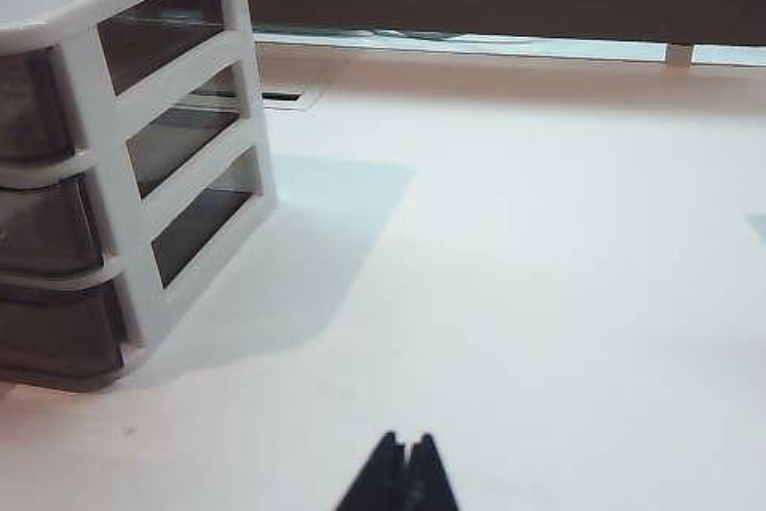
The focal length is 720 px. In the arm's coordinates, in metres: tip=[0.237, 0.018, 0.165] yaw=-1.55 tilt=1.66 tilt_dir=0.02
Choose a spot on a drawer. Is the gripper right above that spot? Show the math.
Drawer: at (110, 142)
Going straight down, the gripper lands: below the image
Offset right in the image ≈ -0.137 m
Offset up in the image ≈ 0.192 m
Image right, in the arm's axes = (cos(yaw), sin(yaw)) = (cos(-1.55), sin(-1.55)) = (0.021, -1.000)
Image up, in the arm's axes = (-sin(yaw), cos(yaw)) = (1.000, 0.021)
Move = offset right × image right + offset up × image up = -0.137 × (0.021, -1.000) + 0.192 × (1.000, 0.021) = (0.189, 0.141) m
Target = tip + move = (0.237, 0.018) + (0.189, 0.141) = (0.426, 0.159) m
Distance to move = √(0.189² + 0.141²) = 0.236 m
Lined up (within 0.02 m)? 0.236 ≥ 0.02, so no
